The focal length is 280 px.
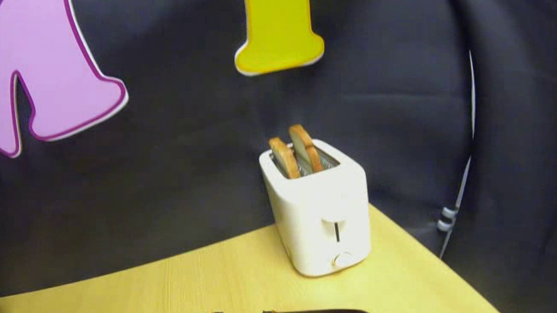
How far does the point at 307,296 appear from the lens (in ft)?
1.113

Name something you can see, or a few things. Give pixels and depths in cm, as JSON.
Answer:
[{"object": "white toaster", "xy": [321, 215], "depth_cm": 33.2}]

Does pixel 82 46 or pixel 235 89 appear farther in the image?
pixel 235 89

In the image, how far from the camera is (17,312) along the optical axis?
11.74 inches

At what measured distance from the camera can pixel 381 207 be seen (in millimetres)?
567

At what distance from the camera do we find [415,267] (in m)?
0.343

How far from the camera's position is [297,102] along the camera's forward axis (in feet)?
1.546

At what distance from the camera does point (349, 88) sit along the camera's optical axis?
0.476m

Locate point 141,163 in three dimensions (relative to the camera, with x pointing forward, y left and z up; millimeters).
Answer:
(381, 207, -7)

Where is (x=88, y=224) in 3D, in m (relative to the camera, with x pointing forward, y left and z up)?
(0.373, 0.322, -0.123)

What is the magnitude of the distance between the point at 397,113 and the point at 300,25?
0.248m

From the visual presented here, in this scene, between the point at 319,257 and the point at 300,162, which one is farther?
the point at 300,162

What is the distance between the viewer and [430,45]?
424 mm

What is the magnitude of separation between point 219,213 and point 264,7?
40.9 cm

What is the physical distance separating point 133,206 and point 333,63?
0.444m

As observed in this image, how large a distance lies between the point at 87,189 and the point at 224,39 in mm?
331

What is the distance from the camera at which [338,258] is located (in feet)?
1.156
